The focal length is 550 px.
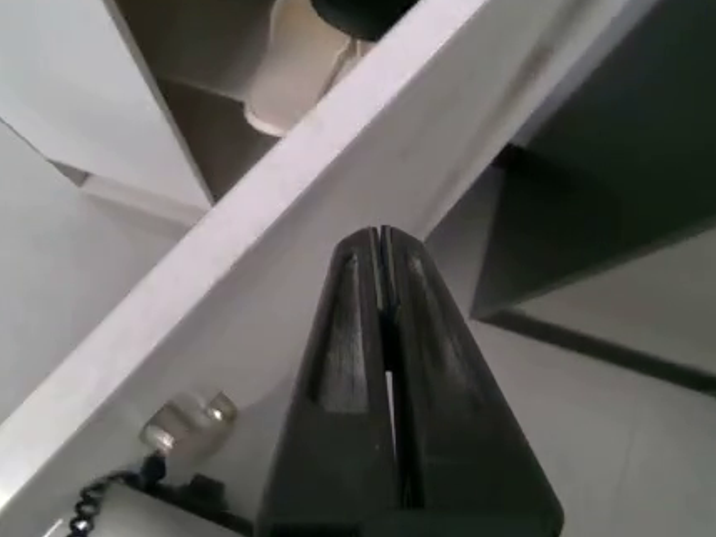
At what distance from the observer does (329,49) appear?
1.868 feet

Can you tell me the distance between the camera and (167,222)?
846 millimetres

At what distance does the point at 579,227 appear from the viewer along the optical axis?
2.006ft

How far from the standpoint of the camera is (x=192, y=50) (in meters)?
0.58

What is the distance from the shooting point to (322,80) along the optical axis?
0.57 m

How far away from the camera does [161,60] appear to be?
1.881 feet

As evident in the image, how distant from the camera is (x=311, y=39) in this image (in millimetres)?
569

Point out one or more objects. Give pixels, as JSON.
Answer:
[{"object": "door panel", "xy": [311, 245]}]

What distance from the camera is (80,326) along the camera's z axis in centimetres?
81.0
